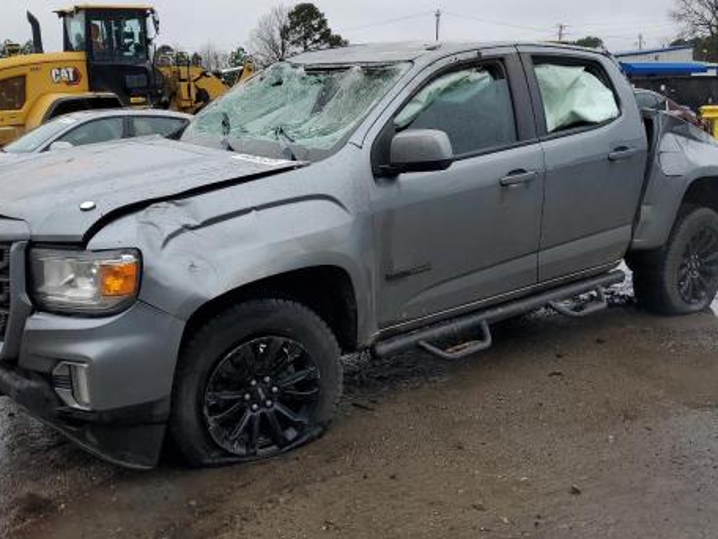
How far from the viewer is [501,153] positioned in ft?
15.3

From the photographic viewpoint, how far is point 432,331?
441cm

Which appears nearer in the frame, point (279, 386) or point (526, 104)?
point (279, 386)

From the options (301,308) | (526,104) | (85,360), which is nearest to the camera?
(85,360)

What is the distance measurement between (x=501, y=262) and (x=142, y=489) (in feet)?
7.41

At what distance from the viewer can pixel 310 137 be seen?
4.21 meters

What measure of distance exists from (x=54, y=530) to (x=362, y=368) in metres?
2.38

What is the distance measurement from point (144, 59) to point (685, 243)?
13.3 meters

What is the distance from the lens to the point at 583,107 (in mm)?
5250

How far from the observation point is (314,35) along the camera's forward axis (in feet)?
213

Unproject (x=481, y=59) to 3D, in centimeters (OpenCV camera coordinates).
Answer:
(69, -119, 477)

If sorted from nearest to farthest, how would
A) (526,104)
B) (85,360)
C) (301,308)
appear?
1. (85,360)
2. (301,308)
3. (526,104)

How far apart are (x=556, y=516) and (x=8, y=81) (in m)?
14.8

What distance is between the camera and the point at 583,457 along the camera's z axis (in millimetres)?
3980

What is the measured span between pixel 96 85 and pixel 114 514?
14.3 m

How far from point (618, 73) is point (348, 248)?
274 centimetres

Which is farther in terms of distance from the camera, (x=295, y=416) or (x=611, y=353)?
(x=611, y=353)

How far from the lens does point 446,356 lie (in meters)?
4.39

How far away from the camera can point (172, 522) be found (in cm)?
335

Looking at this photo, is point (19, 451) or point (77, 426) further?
point (19, 451)

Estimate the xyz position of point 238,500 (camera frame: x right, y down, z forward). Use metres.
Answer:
(-0.50, 0.96, 3.52)

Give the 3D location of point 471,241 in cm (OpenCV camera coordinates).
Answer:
(60, -15, 450)

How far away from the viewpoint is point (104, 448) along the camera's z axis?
347 cm
